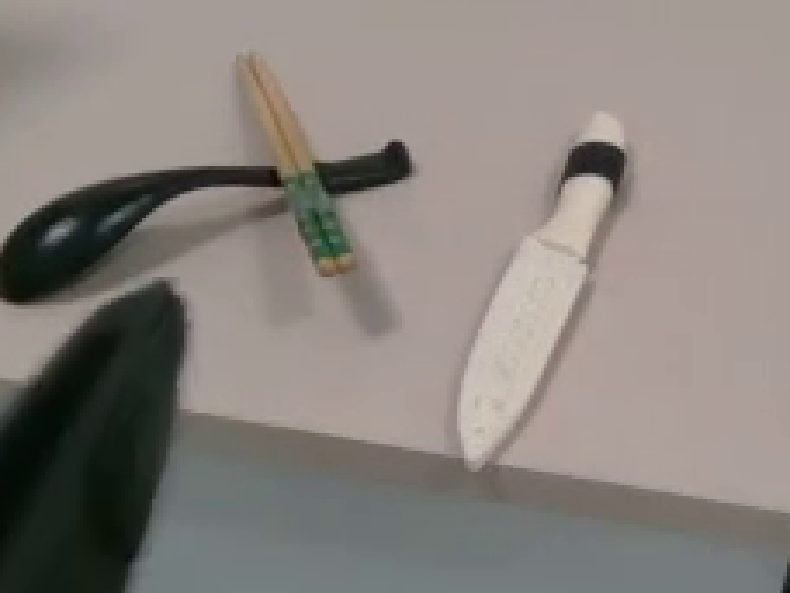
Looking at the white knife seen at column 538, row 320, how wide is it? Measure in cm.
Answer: about 3.0 cm
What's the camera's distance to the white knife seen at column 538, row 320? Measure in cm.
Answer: about 37.7 cm
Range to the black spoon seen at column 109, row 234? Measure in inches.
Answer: about 15.5 in
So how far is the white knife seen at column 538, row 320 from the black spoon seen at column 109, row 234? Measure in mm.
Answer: about 154 mm
